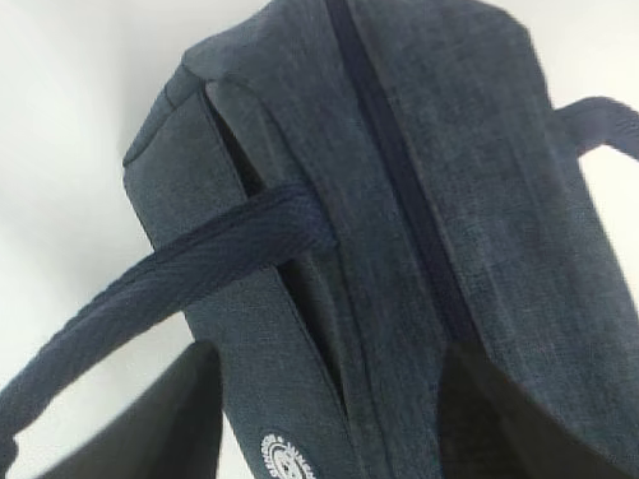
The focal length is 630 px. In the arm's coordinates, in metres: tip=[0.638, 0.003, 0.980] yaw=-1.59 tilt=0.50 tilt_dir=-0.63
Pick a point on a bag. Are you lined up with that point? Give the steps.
Bag: pixel (431, 354)
Where the gripper would land: (200, 299)
Error right in the image: about 0.043 m
Error up in the image: about 0.001 m
Image right, in the arm's axes = (cos(yaw), sin(yaw)) = (cos(-1.59), sin(-1.59)) = (-0.019, -1.000)
Image up, in the arm's axes = (-sin(yaw), cos(yaw)) = (1.000, -0.019)
Move = error right * image right + error up * image up = 0.043 * (-0.019, -1.000) + 0.001 * (1.000, -0.019) = (0.000, -0.043) m
Goal = tip + move = (0.638, 0.003) + (0.000, -0.043) = (0.638, -0.040) m
Length of the move = sqrt(0.000^2 + (-0.043)^2) = 0.043 m
Lined up (within 0.02 m)? 0.043 >= 0.02, so no
